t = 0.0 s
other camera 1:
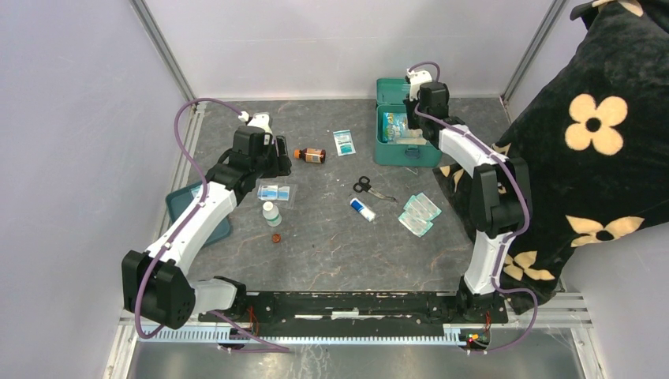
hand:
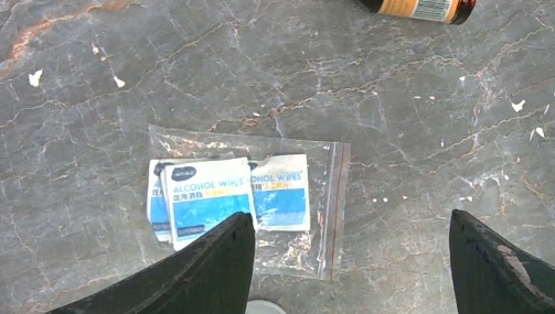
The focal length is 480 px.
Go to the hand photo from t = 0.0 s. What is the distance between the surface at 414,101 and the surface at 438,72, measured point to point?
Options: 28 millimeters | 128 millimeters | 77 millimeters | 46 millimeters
28 millimeters
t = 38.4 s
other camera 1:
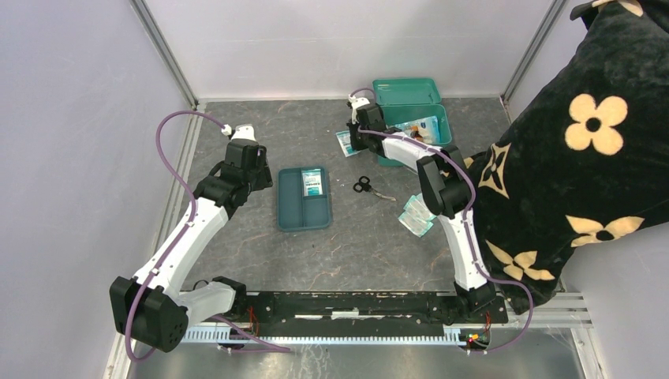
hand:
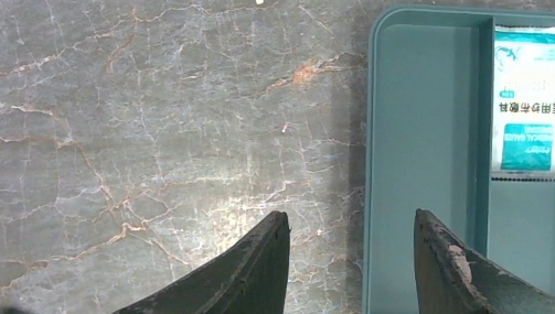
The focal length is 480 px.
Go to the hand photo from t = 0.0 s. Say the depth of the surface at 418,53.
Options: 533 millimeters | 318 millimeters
318 millimeters
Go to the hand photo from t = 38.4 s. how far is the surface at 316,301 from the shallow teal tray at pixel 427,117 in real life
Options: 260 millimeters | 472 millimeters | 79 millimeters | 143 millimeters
143 millimeters
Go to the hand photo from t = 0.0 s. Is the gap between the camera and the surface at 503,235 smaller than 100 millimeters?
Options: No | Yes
No
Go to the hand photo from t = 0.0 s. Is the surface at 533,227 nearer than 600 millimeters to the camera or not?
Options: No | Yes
Yes
